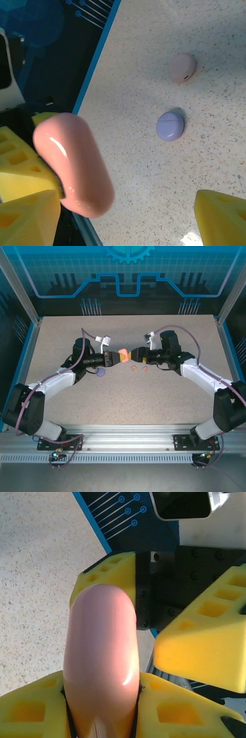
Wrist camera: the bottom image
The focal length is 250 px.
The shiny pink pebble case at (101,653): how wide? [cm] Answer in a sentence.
For the shiny pink pebble case at (101,653), the width is 2.0 cm.
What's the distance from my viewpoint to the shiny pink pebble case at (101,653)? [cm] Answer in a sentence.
From the lens, the shiny pink pebble case at (101,653) is about 6.2 cm away.
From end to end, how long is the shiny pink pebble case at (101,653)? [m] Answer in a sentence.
Lengthwise, the shiny pink pebble case at (101,653) comes in at around 0.038 m.
